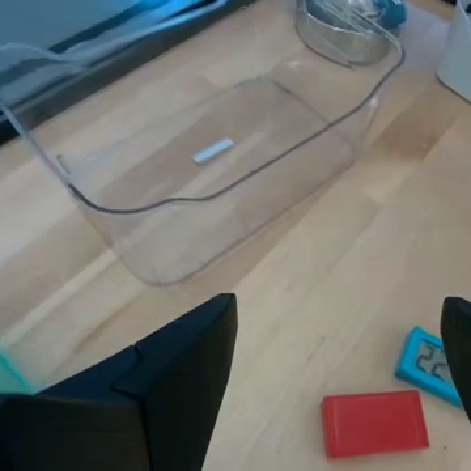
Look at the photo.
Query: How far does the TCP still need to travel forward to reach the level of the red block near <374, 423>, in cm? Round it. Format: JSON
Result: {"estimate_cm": 11}
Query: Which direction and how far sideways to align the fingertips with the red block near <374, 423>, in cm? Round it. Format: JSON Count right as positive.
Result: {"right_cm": 4}
